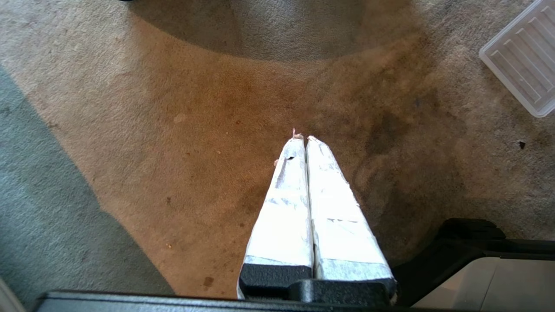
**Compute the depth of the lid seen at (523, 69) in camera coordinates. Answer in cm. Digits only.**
57.0

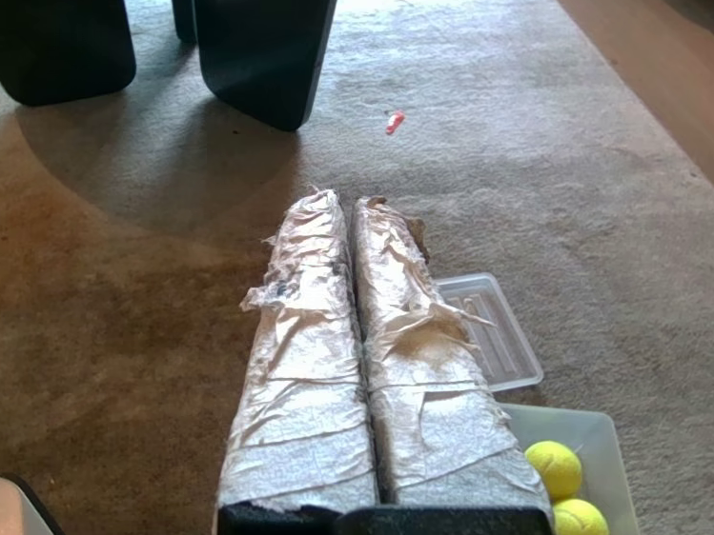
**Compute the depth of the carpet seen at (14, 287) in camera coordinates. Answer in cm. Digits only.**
85.4

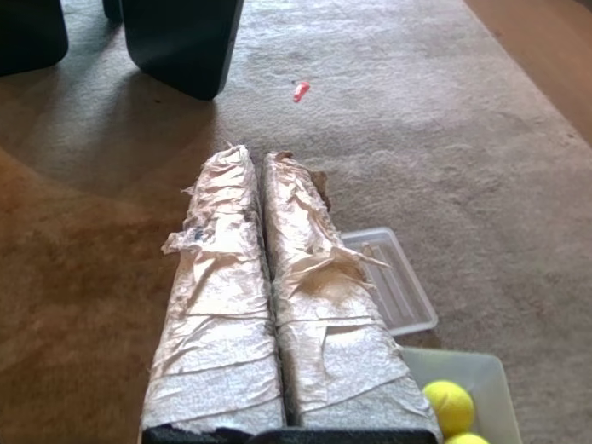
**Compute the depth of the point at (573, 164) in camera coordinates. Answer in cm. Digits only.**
113.6

